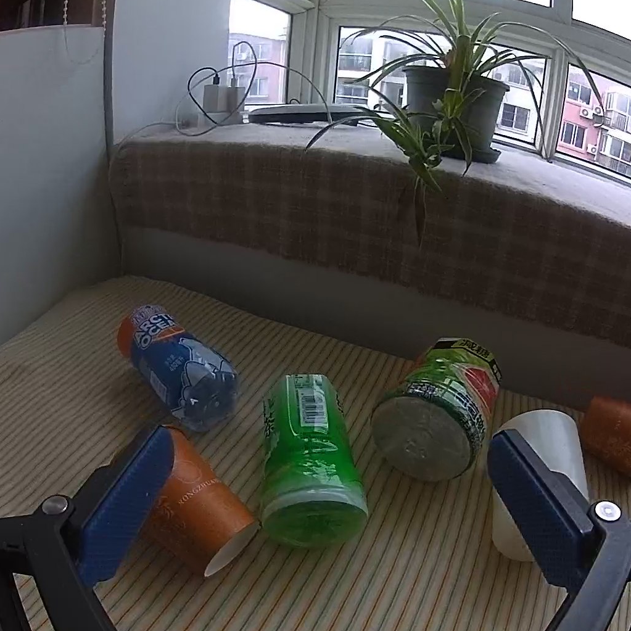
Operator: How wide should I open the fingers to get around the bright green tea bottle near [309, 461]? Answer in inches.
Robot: 2 inches
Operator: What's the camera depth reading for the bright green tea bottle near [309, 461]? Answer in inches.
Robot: 9 inches
